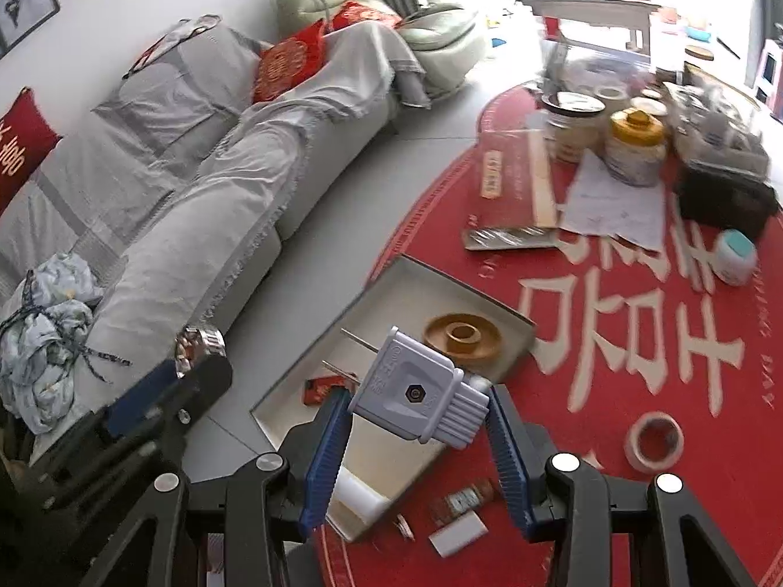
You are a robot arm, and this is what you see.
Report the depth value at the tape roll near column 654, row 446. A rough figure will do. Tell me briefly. Roughly 27 centimetres.
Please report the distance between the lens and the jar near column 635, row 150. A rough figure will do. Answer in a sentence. The camera is 43 centimetres from the jar near column 635, row 150.
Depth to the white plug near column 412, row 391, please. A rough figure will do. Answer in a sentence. It's roughly 11 centimetres from the lens.
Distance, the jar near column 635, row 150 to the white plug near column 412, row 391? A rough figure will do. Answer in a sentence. I get 52 centimetres.
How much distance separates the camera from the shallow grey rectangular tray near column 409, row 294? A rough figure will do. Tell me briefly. Approximately 47 centimetres.
